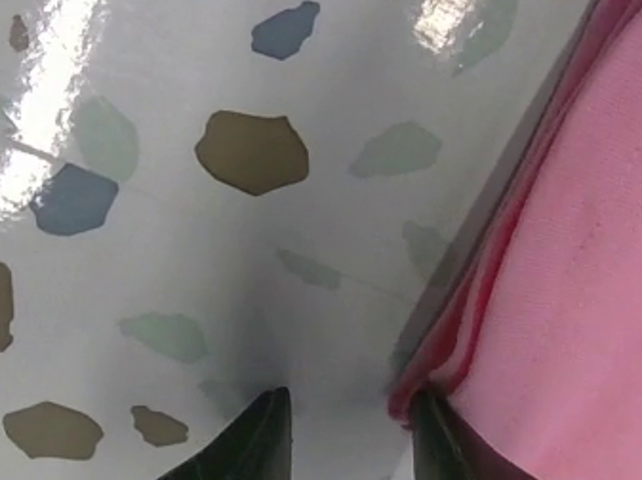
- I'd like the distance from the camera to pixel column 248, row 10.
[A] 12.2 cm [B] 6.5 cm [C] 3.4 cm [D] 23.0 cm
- A
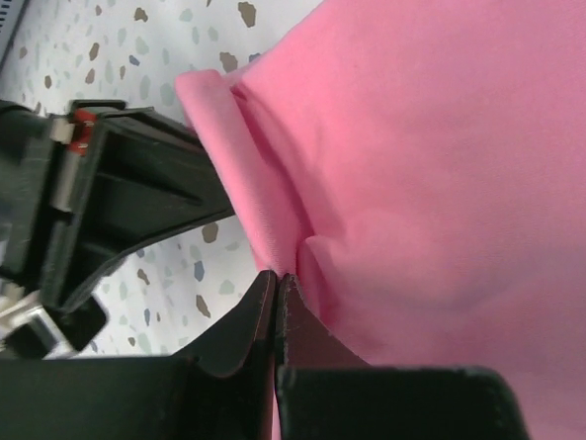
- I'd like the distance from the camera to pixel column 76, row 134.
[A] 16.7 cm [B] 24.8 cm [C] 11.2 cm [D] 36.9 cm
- A
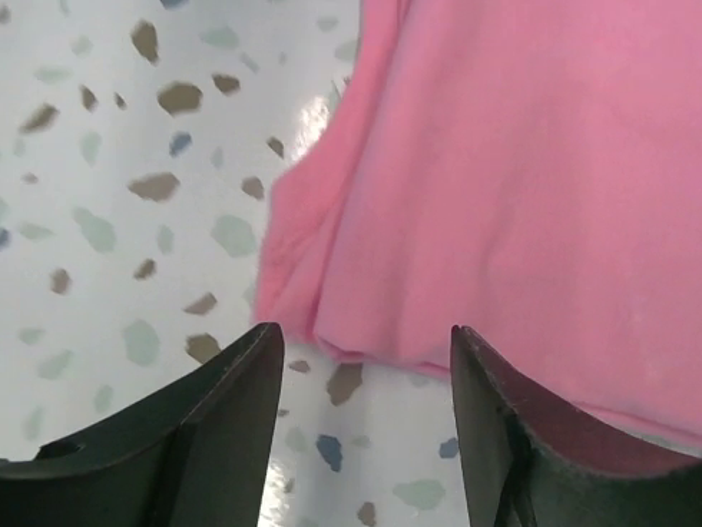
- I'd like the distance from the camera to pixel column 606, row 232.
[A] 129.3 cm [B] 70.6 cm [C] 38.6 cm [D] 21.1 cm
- D
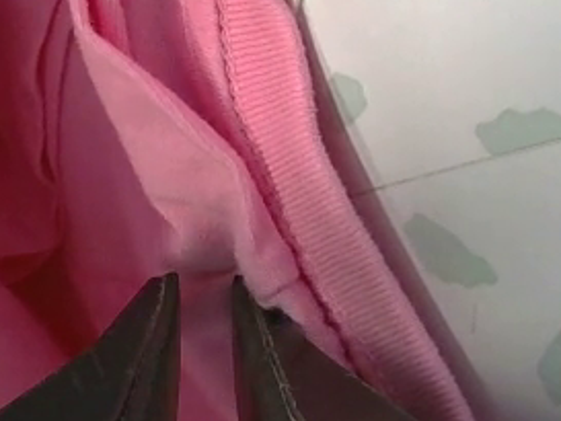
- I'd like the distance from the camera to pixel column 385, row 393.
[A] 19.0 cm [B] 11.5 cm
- B
